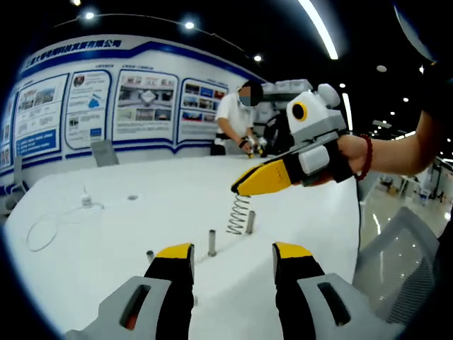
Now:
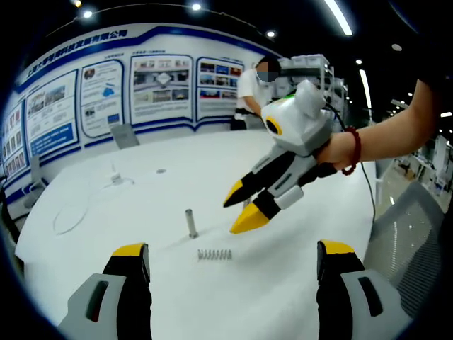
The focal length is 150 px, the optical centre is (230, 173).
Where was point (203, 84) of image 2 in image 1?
[186, 106]
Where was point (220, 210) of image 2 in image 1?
hidden
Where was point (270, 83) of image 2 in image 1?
[253, 108]
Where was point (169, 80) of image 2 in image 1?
[153, 99]
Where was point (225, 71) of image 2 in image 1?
[209, 94]
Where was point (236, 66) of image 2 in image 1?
[221, 89]
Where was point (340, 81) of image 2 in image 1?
hidden
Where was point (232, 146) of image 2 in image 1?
[209, 174]
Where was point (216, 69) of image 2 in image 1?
[200, 91]
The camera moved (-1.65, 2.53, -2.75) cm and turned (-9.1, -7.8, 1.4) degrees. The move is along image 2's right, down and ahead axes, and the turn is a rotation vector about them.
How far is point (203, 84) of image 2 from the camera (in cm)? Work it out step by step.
Same point in image 1: (186, 106)
Lens distortion: too large to triangulate
Depth ≈ 207.3 cm
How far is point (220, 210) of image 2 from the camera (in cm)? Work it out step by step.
Same point in image 1: hidden, so can't triangulate
Depth ≈ 32.1 cm
